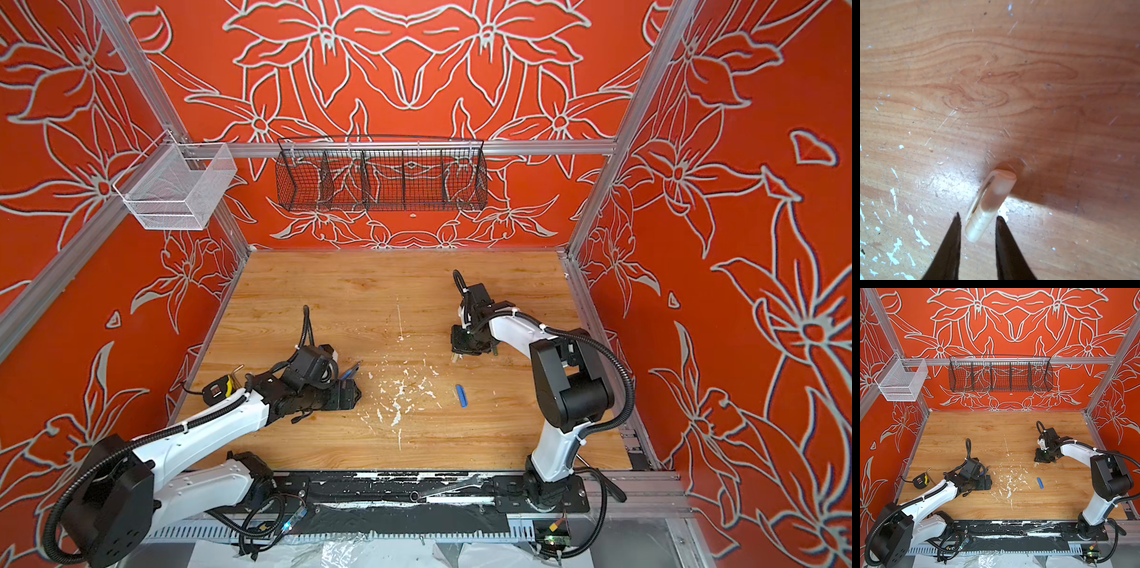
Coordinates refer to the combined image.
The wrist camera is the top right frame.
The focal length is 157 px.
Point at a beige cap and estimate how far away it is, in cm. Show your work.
Position in the image: (987, 208)
Edge pixels: (966, 236), (1007, 170)
Span in pixels = √((1007 − 966)² + (236 − 170)²) = 78 px
Real span ≈ 4.8 cm
Distance = focal length × real span ÷ span in pixels = 157 × 4.8 ÷ 78 = 9.7 cm
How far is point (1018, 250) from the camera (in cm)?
6.8
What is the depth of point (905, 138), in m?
0.13
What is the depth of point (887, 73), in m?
0.12
